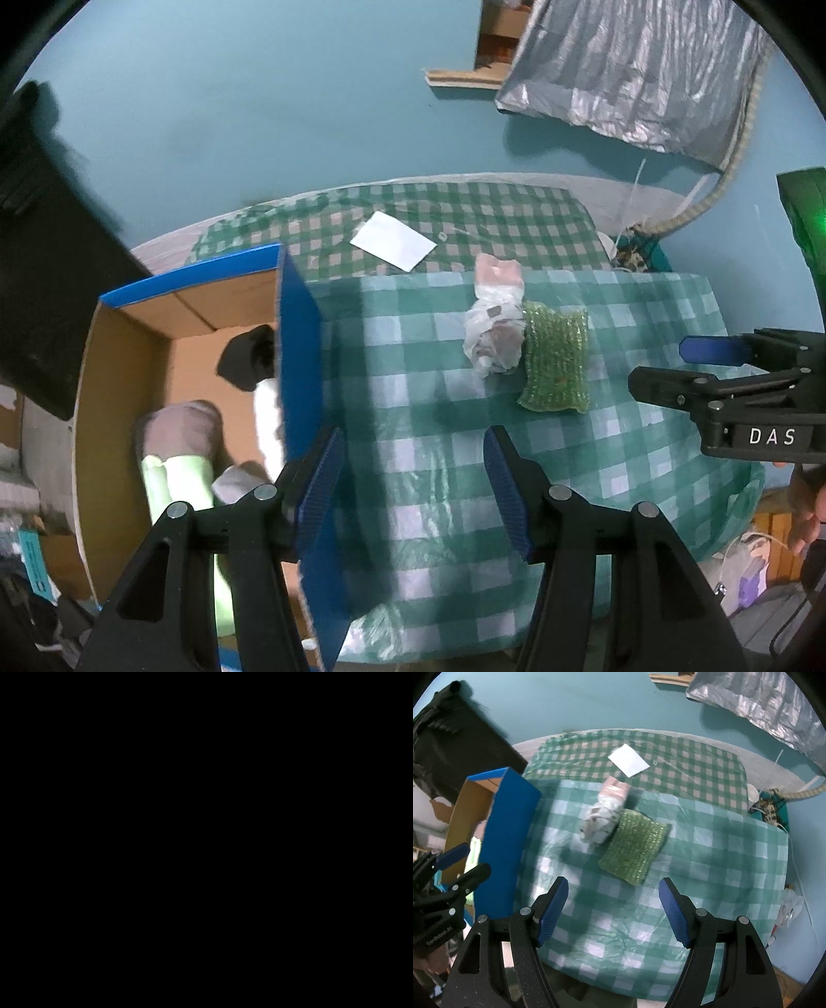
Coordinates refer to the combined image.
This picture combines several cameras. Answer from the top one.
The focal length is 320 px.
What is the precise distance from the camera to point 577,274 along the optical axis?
0.333 meters

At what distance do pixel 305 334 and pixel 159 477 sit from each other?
20.4 centimetres

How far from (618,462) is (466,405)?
0.566ft

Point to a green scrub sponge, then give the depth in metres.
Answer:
[555,358], 0.280 metres

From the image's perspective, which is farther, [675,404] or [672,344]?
[672,344]

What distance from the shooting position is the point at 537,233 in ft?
2.566

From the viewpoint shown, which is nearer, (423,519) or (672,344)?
(423,519)

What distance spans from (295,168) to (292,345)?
0.700 metres

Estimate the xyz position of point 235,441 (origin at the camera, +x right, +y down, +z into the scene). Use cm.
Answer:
(-17.0, 8.9, 26.2)

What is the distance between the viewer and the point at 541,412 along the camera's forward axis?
0.903 ft

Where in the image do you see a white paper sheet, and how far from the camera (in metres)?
(393, 247), 0.741 metres

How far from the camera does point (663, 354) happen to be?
29.5cm

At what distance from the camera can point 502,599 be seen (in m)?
0.209

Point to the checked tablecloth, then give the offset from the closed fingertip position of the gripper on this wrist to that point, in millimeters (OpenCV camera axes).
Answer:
[439, 491], offset (25, 88, 120)

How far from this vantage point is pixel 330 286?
0.325 metres

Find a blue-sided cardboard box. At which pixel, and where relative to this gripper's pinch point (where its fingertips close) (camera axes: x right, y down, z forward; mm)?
(297, 372), offset (-78, -18, 78)

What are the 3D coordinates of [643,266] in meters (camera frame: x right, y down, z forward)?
(1.016, -0.355, 1.074)

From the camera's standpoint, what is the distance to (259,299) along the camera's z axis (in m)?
0.266

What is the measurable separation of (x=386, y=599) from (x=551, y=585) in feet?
0.794

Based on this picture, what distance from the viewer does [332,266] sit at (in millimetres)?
751

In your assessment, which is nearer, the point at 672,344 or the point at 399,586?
the point at 399,586

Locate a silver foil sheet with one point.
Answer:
[635, 67]
